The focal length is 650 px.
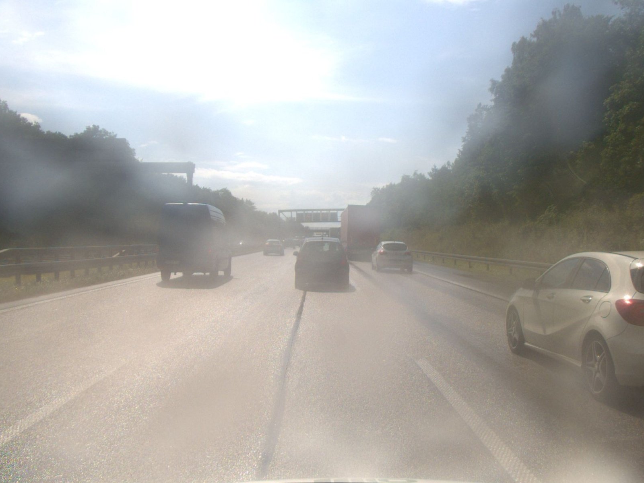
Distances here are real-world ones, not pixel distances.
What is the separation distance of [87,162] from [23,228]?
36.0 m

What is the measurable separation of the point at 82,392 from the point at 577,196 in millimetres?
36769

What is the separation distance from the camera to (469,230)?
59160mm

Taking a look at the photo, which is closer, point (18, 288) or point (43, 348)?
point (43, 348)

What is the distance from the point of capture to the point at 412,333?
1060cm

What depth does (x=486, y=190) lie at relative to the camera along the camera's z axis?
53.6 meters

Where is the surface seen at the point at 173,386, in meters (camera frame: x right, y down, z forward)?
(-1.54, 1.44, 6.79)

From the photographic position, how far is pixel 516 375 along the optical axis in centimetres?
753

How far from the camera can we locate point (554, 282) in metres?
7.98

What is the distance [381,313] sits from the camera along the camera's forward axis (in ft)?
45.1

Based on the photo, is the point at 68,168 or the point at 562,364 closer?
the point at 562,364

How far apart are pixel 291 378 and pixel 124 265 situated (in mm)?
22156

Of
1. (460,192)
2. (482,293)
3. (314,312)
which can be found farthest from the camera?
(460,192)

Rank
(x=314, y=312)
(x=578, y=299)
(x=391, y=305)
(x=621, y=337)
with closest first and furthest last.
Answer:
(x=621, y=337) → (x=578, y=299) → (x=314, y=312) → (x=391, y=305)

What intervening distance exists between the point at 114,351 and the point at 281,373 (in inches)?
103

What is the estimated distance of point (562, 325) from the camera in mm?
7361

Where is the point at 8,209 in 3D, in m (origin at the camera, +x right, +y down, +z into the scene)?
(-36.93, -3.61, 77.08)

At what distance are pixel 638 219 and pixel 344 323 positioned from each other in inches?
808

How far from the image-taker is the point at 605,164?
31502 mm

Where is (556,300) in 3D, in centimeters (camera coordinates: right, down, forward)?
(274, 66, 756)

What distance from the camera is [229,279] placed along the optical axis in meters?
24.8

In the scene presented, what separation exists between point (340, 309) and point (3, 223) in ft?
226

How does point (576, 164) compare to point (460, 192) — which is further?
point (460, 192)
